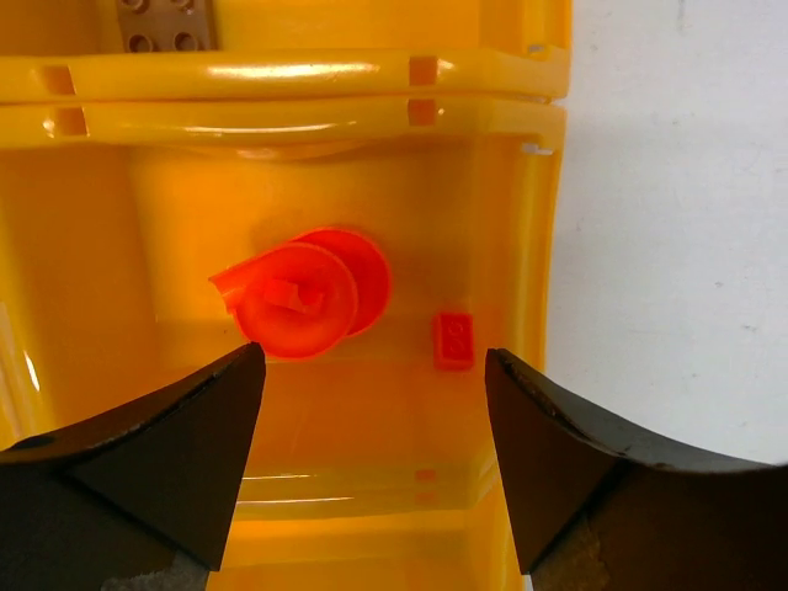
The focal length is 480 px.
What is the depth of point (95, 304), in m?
0.17
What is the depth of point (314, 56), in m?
0.12
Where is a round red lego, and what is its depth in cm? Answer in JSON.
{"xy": [302, 296], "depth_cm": 18.6}
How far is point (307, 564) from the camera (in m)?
0.26
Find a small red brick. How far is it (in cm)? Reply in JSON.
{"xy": [453, 339], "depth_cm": 21.2}
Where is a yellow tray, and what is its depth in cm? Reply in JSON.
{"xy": [308, 99], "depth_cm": 12.0}
